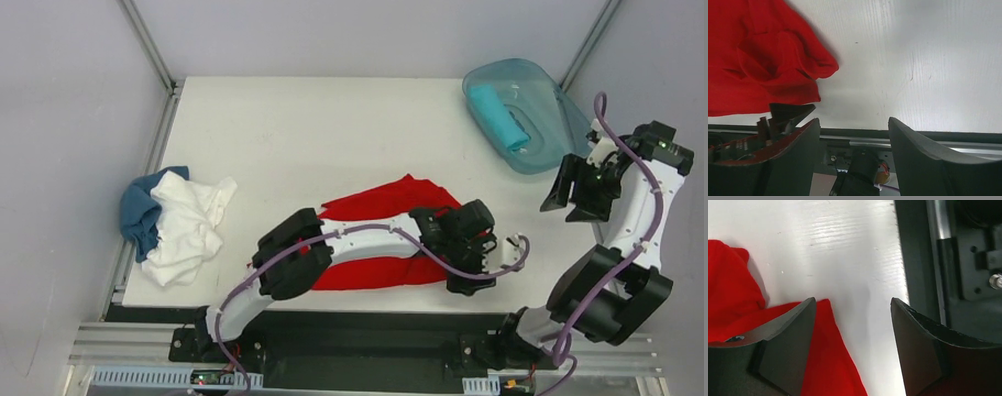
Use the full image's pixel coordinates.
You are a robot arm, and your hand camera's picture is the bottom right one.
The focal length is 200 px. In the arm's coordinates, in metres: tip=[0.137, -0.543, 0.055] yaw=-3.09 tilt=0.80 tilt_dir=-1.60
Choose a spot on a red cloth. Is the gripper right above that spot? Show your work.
Red cloth: at (724, 286)
Where the gripper would land: (850, 294)
Gap right in the image ≈ -0.101 m
Gap up in the image ≈ 0.011 m
Image right, in the arm's axes = (cos(yaw), sin(yaw)) = (cos(-3.09), sin(-3.09)) = (-0.999, -0.052)
Image up, in the arm's axes = (-sin(yaw), cos(yaw)) = (0.052, -0.999)
Move = gap right · image right + gap up · image up = -0.101 · (-0.999, -0.052) + 0.011 · (0.052, -0.999) = (0.101, -0.006) m
New position = tip + move = (0.137, -0.543) + (0.101, -0.006) = (0.238, -0.549) m
Length of the move = √(0.101² + (-0.006)²) = 0.101 m
Lined up (within 0.02 m)? 0.101 ≥ 0.02, so no
